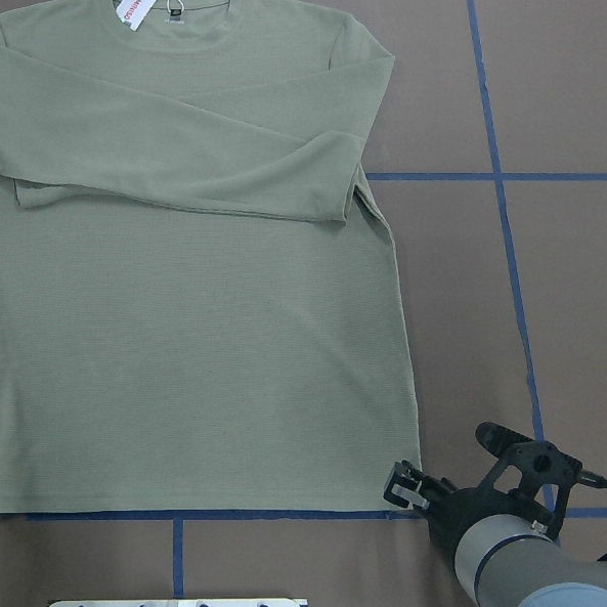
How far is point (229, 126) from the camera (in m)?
0.924
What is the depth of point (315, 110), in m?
0.930
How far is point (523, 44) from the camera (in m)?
0.976
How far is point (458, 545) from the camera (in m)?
0.565
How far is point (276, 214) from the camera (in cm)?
87.7
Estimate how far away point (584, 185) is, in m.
0.897
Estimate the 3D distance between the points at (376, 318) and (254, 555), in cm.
29.4
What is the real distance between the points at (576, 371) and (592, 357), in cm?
2.4
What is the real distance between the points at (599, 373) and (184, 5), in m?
0.698
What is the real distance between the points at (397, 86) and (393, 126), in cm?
5.8
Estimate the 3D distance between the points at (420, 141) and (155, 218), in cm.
35.8
